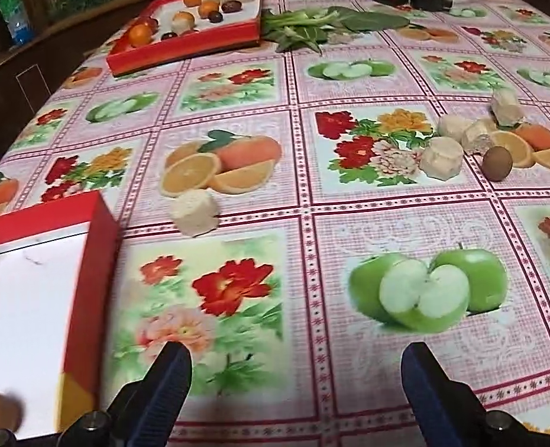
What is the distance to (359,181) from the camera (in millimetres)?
224

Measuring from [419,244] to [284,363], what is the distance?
3.76 inches

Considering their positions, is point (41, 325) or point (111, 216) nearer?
point (41, 325)

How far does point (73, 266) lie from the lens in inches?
7.58

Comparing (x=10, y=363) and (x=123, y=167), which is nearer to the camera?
(x=10, y=363)

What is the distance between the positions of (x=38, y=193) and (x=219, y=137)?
0.540 ft

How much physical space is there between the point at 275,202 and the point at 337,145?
0.07 meters

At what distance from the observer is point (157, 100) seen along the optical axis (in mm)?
341

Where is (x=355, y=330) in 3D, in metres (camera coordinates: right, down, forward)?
(0.036, 0.048, 0.157)

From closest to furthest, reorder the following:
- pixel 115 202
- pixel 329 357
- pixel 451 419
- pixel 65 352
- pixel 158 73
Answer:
1. pixel 451 419
2. pixel 65 352
3. pixel 329 357
4. pixel 115 202
5. pixel 158 73

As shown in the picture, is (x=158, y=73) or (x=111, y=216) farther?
(x=158, y=73)

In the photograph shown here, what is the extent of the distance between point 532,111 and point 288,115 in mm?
226

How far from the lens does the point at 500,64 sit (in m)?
0.34

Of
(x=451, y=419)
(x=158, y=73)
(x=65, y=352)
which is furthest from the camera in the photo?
(x=158, y=73)

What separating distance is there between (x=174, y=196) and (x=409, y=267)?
154 millimetres

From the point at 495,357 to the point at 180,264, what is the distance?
169mm

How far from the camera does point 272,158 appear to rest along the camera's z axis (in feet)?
0.82

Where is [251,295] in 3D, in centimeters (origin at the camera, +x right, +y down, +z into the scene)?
(-1.2, 3.5, 17.8)

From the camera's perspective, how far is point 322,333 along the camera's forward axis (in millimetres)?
159

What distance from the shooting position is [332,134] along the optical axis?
259 millimetres

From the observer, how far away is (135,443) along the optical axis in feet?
0.22

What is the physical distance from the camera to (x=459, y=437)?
0.06m

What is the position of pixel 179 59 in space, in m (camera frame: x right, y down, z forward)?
(-0.118, -0.202, 0.406)
